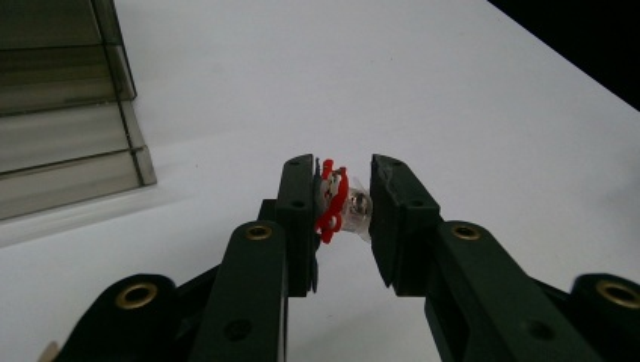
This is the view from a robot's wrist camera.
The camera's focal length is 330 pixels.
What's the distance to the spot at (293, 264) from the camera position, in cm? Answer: It's roughly 8.2 cm from the lens.
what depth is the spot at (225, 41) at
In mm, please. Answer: I'd estimate 260 mm.
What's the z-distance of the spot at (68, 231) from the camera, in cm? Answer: Approximately 14.7 cm.
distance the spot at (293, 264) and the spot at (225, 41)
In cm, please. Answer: Best guess: 23.2 cm.
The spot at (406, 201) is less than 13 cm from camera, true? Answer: yes
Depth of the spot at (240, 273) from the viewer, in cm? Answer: It's roughly 6.1 cm from the lens.
